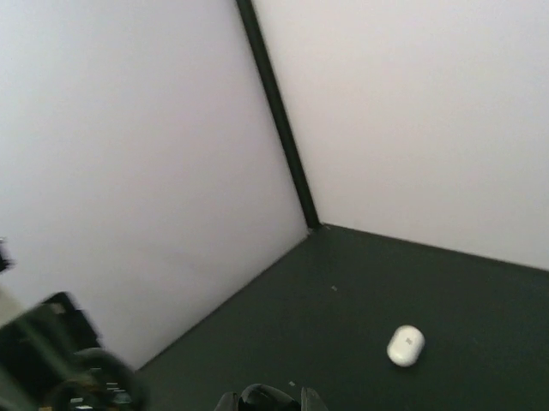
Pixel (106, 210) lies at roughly 27.7 inches from the camera.
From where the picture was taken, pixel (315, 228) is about 41.5 inches away.
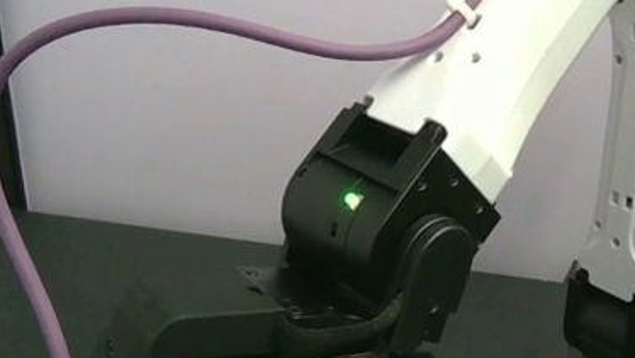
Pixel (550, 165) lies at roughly 30.9 inches from the camera.
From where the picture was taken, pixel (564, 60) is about 12.7 inches away.
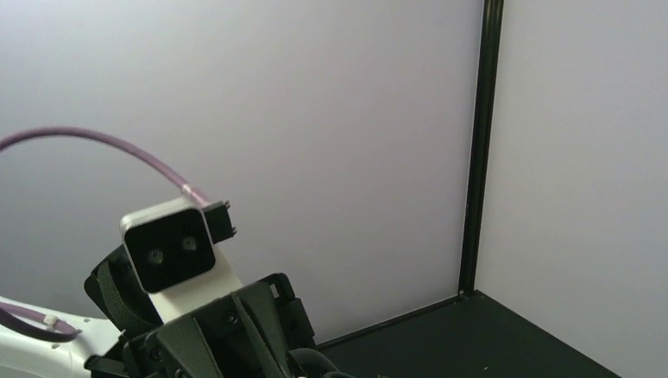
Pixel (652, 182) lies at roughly 23.2 inches from the camera.
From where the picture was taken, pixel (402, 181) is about 32.6 inches away.
